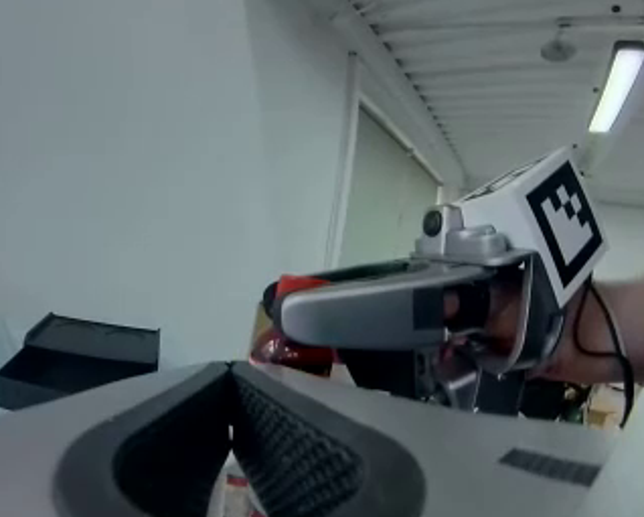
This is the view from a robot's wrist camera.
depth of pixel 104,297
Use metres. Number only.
0.876
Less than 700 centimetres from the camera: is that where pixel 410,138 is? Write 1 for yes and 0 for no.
1
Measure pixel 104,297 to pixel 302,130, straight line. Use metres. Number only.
1.327
